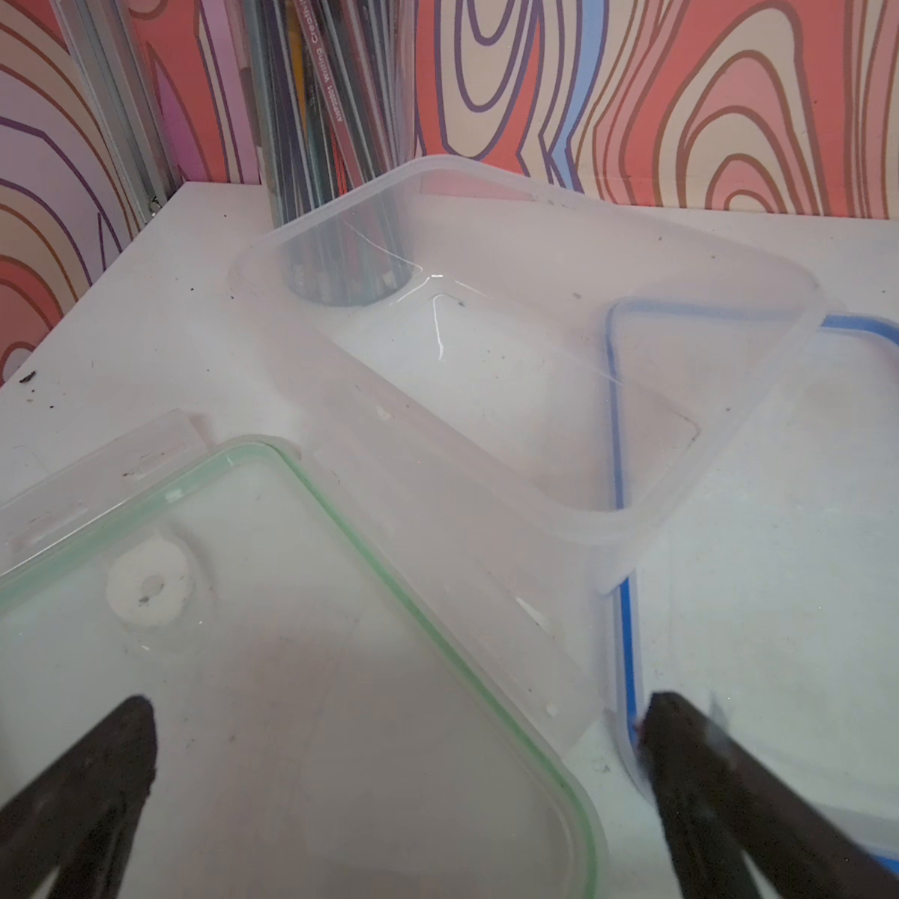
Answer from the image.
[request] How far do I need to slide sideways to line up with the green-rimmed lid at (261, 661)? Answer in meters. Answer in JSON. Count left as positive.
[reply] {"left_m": 0.047}
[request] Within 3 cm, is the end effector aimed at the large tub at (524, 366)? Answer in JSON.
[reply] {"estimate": false}
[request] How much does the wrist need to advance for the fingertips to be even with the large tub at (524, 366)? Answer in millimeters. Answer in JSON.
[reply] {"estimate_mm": 188}
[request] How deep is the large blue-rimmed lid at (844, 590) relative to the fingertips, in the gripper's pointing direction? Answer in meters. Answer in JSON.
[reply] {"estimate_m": 0.077}
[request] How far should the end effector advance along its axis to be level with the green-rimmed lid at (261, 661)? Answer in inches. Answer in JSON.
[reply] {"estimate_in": 2.4}
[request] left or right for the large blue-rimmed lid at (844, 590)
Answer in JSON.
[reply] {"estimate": "right"}
